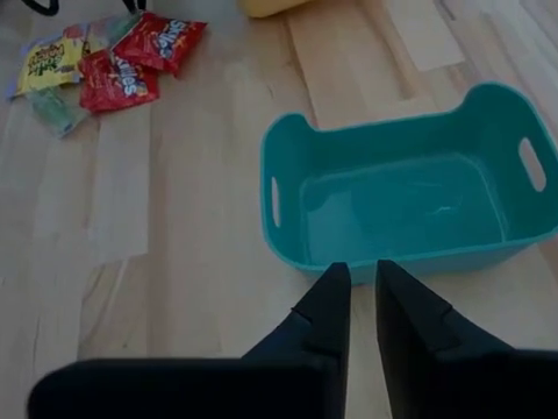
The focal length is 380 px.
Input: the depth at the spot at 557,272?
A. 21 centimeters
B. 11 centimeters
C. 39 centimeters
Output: A.
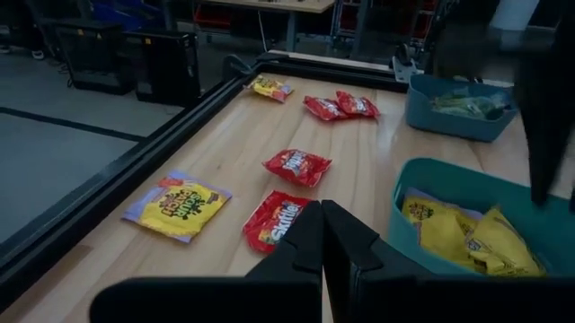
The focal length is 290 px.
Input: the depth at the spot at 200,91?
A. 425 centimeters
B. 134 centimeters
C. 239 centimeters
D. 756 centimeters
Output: C.
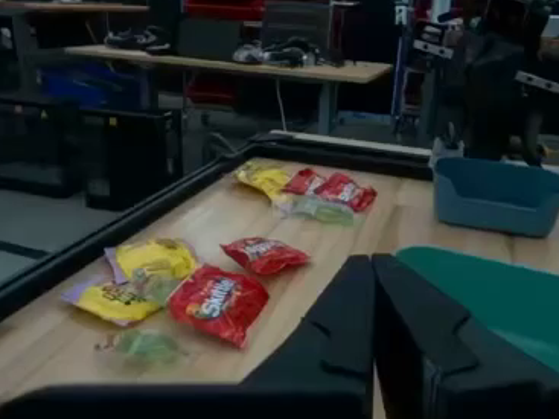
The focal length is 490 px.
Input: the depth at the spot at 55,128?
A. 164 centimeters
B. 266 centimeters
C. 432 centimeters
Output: B.
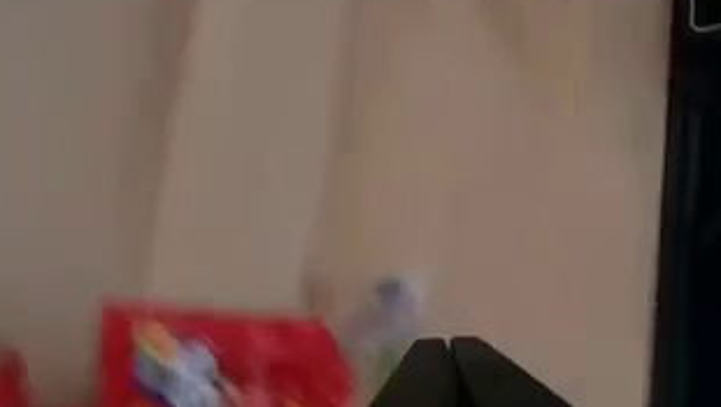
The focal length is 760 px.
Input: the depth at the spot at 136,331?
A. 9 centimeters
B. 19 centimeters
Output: B.
